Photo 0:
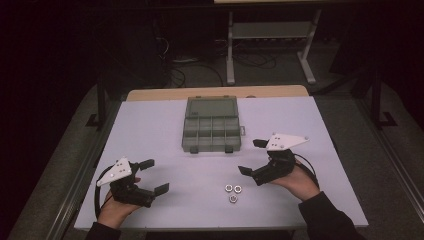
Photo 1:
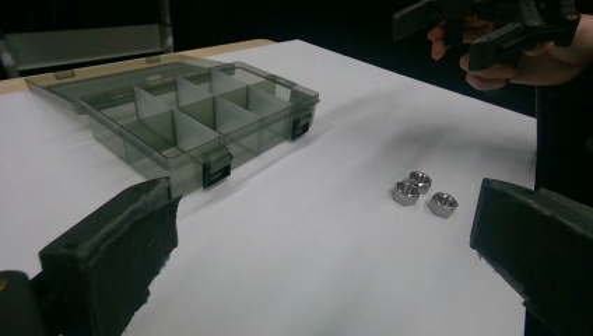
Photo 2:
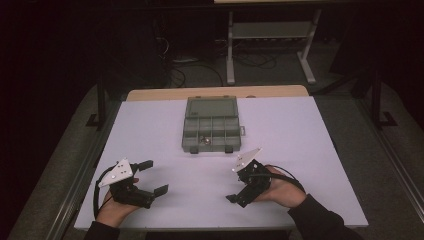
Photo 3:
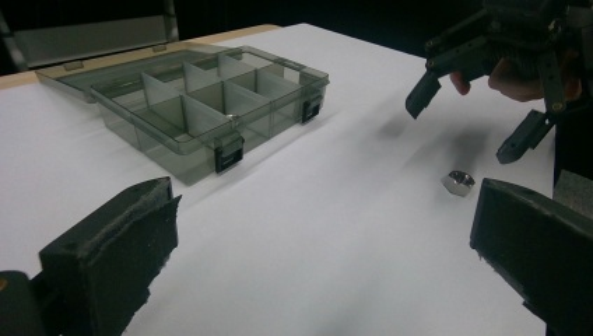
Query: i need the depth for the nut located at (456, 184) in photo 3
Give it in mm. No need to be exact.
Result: 260 millimeters
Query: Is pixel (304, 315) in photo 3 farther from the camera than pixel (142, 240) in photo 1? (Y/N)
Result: Y
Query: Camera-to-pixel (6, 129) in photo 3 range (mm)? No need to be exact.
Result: 268 millimeters
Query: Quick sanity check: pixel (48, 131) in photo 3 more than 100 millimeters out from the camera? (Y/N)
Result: Y
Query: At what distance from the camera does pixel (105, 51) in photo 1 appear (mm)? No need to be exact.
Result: 1638 millimeters
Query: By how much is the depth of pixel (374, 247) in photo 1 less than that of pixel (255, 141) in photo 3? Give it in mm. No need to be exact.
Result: 51 millimeters
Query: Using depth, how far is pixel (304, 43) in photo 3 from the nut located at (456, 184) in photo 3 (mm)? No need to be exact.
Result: 393 millimeters
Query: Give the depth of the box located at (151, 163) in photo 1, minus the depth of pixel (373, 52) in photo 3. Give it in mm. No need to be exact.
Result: -323 millimeters
